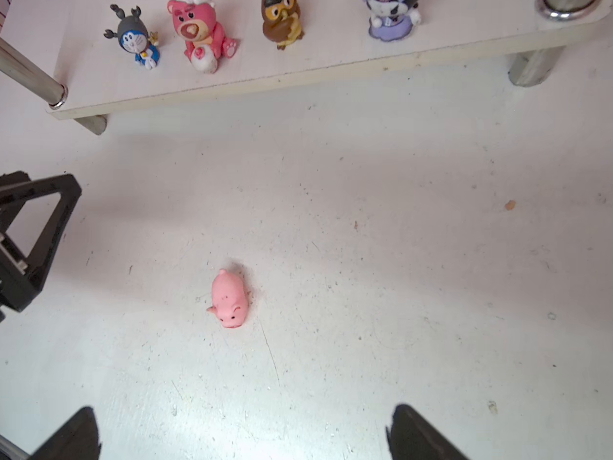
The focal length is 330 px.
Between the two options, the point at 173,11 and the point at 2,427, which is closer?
the point at 173,11

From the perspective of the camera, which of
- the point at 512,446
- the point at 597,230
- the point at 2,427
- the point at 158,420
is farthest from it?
the point at 2,427

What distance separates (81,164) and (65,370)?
0.248m

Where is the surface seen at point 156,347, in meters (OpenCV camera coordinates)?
(-0.157, 0.115, 0.315)

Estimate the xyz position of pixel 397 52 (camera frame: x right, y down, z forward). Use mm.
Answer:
(64, -123, 265)

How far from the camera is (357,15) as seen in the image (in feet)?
0.924

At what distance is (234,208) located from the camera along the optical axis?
1.102 ft

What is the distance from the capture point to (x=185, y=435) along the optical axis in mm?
289

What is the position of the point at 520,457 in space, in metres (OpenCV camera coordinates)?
(0.139, 0.142, 0.248)

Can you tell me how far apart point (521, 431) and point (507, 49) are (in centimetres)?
24.1

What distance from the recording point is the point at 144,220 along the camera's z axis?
35.6 centimetres

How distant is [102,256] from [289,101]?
10.79 inches

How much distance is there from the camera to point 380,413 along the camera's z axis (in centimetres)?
26.8

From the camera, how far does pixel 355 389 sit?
274 millimetres

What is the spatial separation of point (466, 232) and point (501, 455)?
14.6 cm

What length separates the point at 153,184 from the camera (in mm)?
366

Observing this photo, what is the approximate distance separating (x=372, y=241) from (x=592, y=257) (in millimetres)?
142

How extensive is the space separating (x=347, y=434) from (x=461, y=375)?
0.314ft

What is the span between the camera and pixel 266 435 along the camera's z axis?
27.7 centimetres

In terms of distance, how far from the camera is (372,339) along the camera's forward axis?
0.925 feet

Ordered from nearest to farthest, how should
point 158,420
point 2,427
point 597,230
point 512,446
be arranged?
point 512,446, point 597,230, point 158,420, point 2,427

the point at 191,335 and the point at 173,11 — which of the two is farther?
the point at 191,335

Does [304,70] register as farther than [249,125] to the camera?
No
